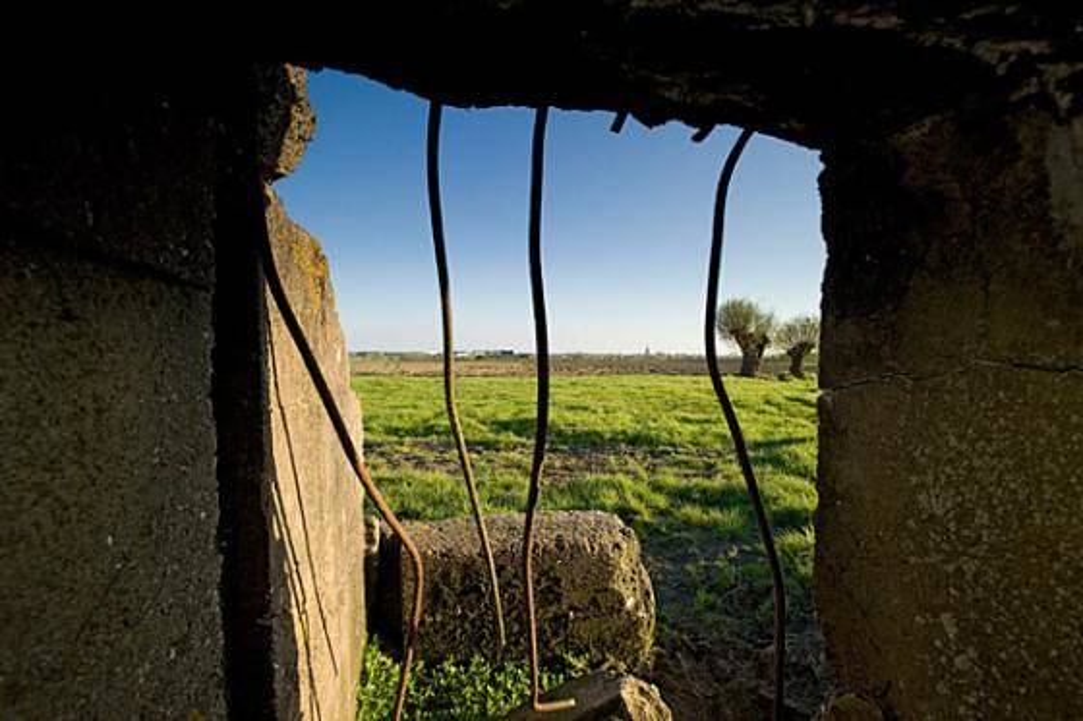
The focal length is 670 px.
Q: What depth does the camera see the weathered concrete block at (312, 497) at? Report lengths in m. Reply in plain English.
A: It's about 1.20 meters away.
